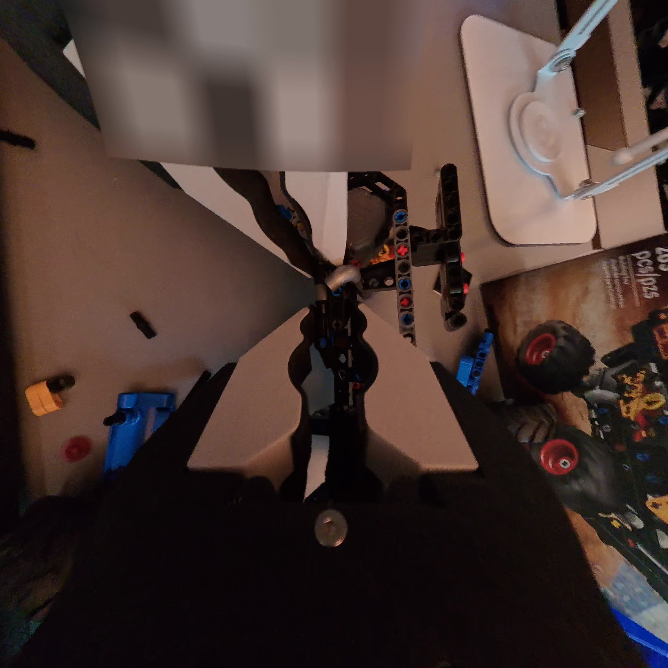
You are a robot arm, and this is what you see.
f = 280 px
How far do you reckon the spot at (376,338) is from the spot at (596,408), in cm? Going straight from the spot at (376,338) to the spot at (596,408) covers 18.9 cm.
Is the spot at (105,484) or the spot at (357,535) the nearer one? Of the two, the spot at (105,484) and the spot at (357,535), the one nearest the camera is the spot at (357,535).
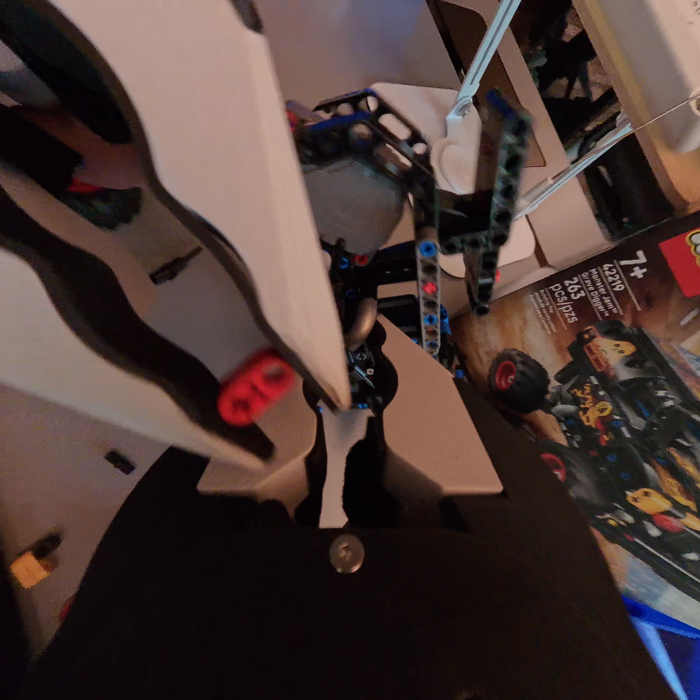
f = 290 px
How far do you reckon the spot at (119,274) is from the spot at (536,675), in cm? Going straight from the spot at (119,274) to the spot at (536,675) covers 11.1 cm.
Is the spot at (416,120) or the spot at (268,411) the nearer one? Of the two, the spot at (416,120) and the spot at (268,411), the one nearest the camera is the spot at (268,411).
